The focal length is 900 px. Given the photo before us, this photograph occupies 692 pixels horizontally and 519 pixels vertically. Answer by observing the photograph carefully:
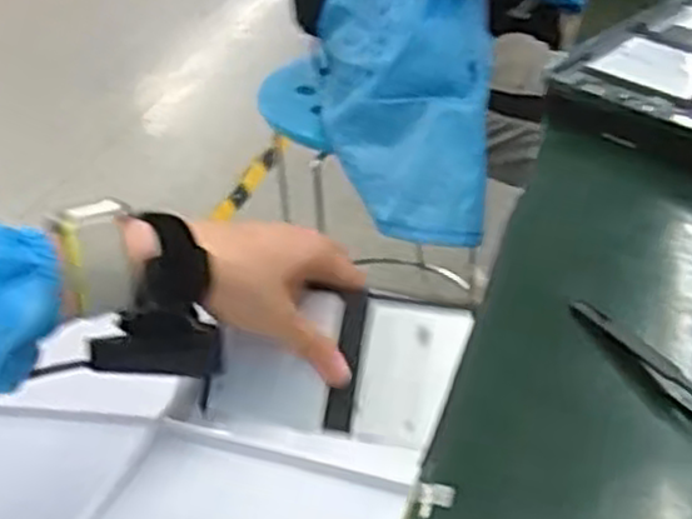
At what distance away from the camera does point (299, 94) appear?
132.4 cm

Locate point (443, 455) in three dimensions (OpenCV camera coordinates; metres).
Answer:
(0.042, 0.085, 0.384)

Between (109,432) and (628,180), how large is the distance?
1.430 feet

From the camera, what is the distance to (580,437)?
15.26 inches

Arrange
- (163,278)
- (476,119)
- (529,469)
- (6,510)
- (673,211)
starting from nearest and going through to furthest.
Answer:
(529,469)
(163,278)
(673,211)
(6,510)
(476,119)

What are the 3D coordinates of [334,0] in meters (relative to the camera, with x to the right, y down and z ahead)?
(-0.009, -0.314, 1.131)

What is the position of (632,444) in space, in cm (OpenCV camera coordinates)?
(12.7, 8.2, 38.0)

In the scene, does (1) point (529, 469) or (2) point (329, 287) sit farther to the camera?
(2) point (329, 287)

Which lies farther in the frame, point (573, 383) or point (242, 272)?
point (242, 272)

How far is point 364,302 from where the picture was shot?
0.56 meters

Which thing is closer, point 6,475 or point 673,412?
point 673,412

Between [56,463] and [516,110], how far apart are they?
0.67m

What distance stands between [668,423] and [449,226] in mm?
711

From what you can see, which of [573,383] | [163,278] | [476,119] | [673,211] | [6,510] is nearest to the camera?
[573,383]

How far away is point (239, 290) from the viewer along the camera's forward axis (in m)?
0.51

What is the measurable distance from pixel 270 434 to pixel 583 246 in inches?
8.67

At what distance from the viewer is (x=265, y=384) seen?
572 millimetres

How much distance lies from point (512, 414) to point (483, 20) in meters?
0.78

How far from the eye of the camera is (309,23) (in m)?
1.21

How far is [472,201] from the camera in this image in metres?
1.10

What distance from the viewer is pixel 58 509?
68.8 centimetres

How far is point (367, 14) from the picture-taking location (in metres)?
1.09

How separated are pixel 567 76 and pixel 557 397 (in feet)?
1.02
